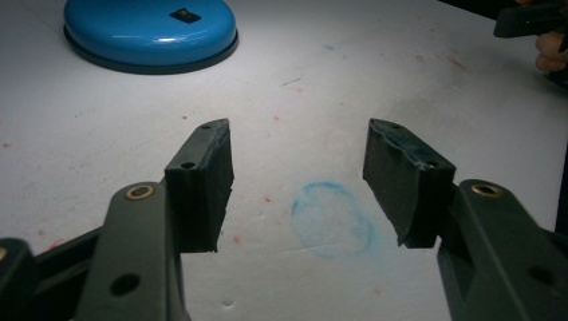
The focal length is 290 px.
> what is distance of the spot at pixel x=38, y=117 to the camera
That's 17.7 centimeters.
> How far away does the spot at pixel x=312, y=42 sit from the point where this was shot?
Roughly 30.7 centimeters from the viewpoint.
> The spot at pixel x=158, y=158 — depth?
The camera is 17.0 centimeters from the spot at pixel x=158, y=158.
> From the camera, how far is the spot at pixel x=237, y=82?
Approximately 23.6 centimeters.
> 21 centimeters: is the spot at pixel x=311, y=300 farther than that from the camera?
No
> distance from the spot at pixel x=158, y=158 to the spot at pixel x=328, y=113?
Just about 12.7 centimeters.
